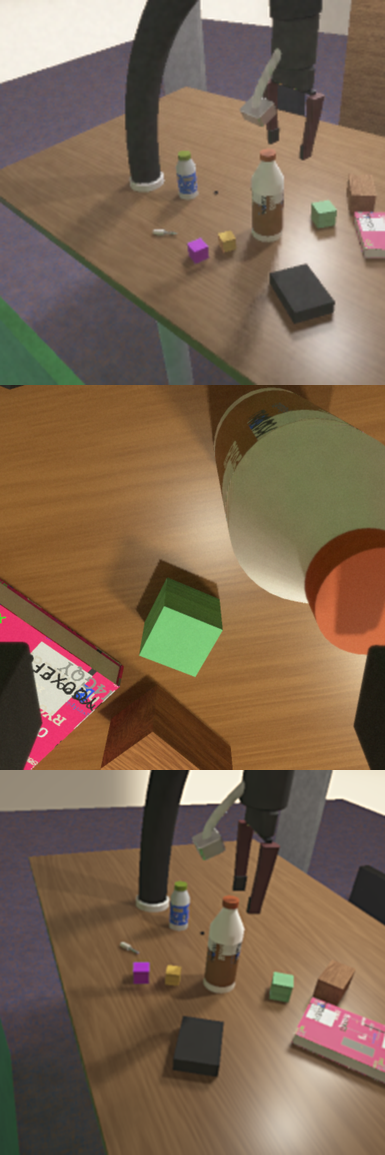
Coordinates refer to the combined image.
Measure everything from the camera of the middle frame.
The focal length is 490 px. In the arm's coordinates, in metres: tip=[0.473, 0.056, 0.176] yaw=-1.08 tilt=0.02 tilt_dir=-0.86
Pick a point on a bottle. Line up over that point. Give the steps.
Bottle: pixel (319, 515)
Going straight down, the gripper lands at: (194, 461)
Error right in the image ≈ 0.034 m
Error up in the image ≈ 0.024 m, ignoring height (the point only appears below the landing spot because of the viewpoint)
Image right, in the arm's axes = (cos(yaw), sin(yaw)) = (cos(-1.08), sin(-1.08)) = (0.471, -0.882)
Image up, in the arm's axes = (-sin(yaw), cos(yaw)) = (0.882, 0.471)
Move = error right × image right + error up × image up = 0.034 × (0.471, -0.882) + 0.024 × (0.882, 0.471) = (0.037, -0.019) m
New position = tip + move = (0.473, 0.056) + (0.037, -0.019) = (0.510, 0.037) m
Distance to move = √(0.037² + (-0.019)²) = 0.042 m
Lined up before moving (within 0.02 m)? 0.042 ≥ 0.02, so no
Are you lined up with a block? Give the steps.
Block: pixel (181, 627)
Going straight down, the gripper lands at: (194, 461)
Error right in the image ≈ -0.008 m
Error up in the image ≈ -0.093 m
Image right, in the arm's axes = (cos(yaw), sin(yaw)) = (cos(-1.08), sin(-1.08)) = (0.471, -0.882)
Image up, in the arm's axes = (-sin(yaw), cos(yaw)) = (0.882, 0.471)
Move = error right × image right + error up × image up = -0.008 × (0.471, -0.882) + (-0.093) × (0.882, 0.471) = (-0.086, -0.037) m
New position = tip + move = (0.473, 0.056) + (-0.086, -0.037) = (0.387, 0.019) m
Distance to move = √((-0.086)² + (-0.037)²) = 0.094 m
Lined up (within 0.02 m)? 0.094 ≥ 0.02, so no
